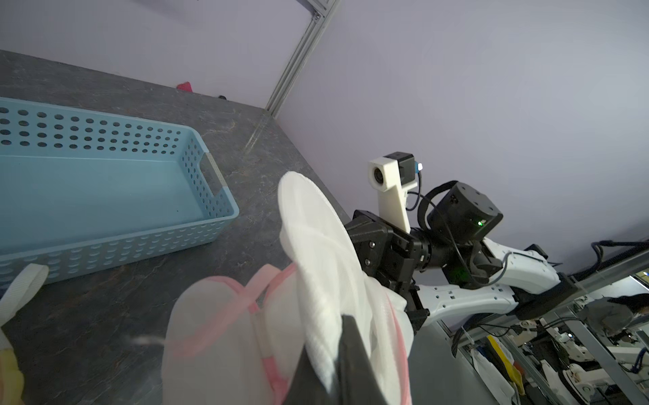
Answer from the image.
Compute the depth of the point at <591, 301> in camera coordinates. 0.539m
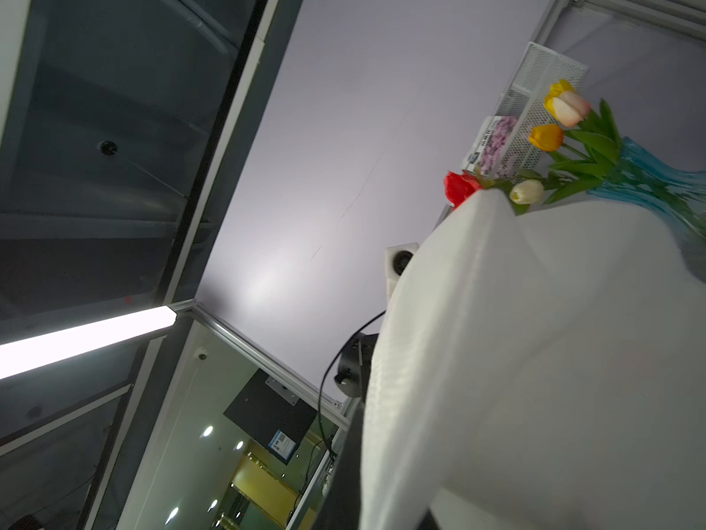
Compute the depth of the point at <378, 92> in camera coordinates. 0.694m
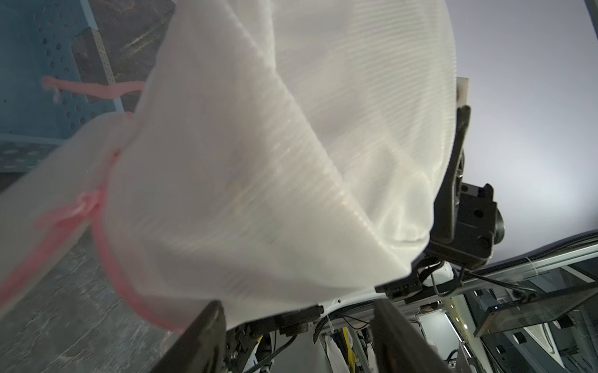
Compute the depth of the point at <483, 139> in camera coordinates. 0.640m
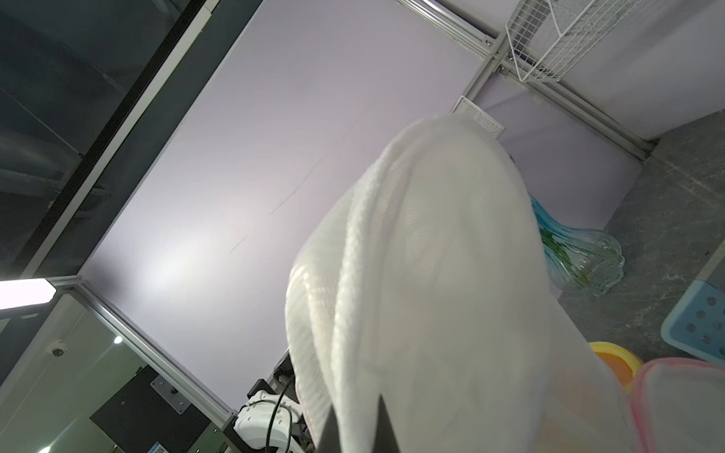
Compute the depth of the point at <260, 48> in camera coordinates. 0.824m
